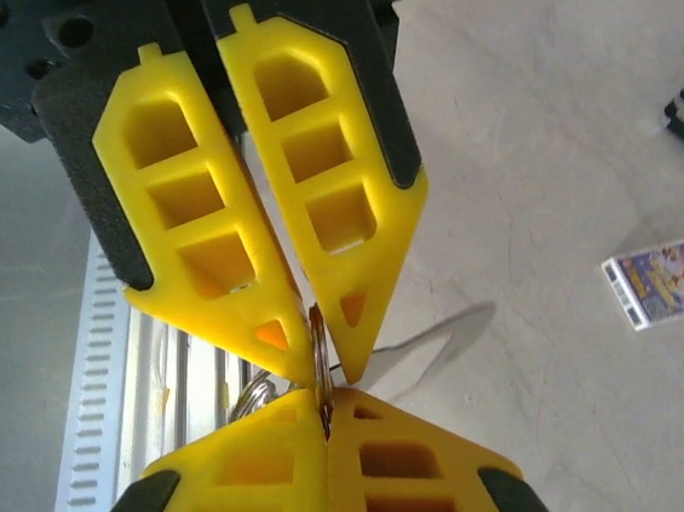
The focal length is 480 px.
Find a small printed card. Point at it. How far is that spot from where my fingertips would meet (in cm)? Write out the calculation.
Where the fingertips would meet: pixel (326, 419), depth ≈ 9.3 cm
Small printed card: pixel (664, 281), depth ≈ 37.7 cm
Forward = object depth - fingertip depth = 37.7 - 9.3 = 28.4 cm
Right of the fingertips ≈ 27.5 cm
Down from the fingertips ≈ -0.2 cm
Total distance = √(forward² + right² + down²) = √(28.4² + 27.5² + (-0.2)²) = 39.5 cm
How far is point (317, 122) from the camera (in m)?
0.077
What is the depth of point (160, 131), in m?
0.080
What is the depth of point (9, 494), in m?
0.329
